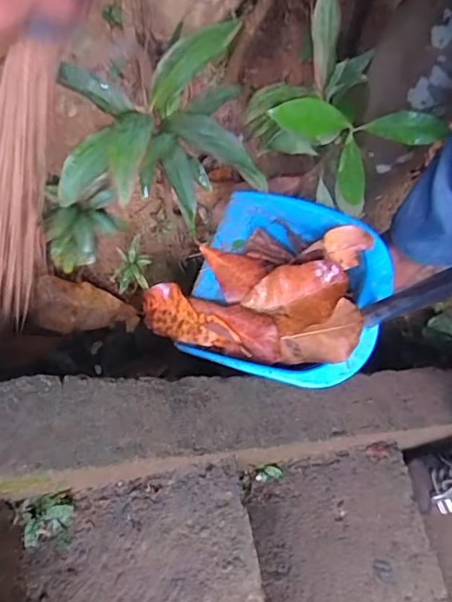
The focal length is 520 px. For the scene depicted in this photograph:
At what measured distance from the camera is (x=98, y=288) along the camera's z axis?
0.940 meters

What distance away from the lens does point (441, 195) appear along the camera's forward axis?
0.687 metres

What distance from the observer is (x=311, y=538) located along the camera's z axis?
2.663 ft

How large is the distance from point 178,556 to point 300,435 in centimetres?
24.2

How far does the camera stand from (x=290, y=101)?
671mm

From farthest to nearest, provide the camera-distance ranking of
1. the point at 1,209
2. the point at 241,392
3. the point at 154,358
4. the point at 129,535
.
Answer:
the point at 154,358 > the point at 241,392 > the point at 129,535 > the point at 1,209

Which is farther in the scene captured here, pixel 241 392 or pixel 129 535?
pixel 241 392

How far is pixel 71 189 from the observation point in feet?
1.695

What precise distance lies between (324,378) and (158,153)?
39.2cm

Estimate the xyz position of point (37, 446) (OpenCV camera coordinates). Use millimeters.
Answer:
(-204, 159, 540)

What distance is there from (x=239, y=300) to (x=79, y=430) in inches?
13.46

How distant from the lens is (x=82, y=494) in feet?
2.141

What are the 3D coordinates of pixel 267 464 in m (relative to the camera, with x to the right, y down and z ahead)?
(0.068, 0.277, 0.849)

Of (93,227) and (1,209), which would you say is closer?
(1,209)

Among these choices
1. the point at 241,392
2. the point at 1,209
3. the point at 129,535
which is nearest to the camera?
the point at 1,209

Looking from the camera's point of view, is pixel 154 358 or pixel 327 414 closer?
pixel 327 414

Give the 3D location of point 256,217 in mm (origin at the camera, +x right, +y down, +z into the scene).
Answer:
(49, -132, 873)

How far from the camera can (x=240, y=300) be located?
2.681 ft

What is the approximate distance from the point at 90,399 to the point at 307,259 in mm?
390

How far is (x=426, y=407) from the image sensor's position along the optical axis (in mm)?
928

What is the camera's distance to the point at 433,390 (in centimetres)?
95.7

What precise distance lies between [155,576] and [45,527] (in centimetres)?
15.4

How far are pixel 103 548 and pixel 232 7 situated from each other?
2.739ft
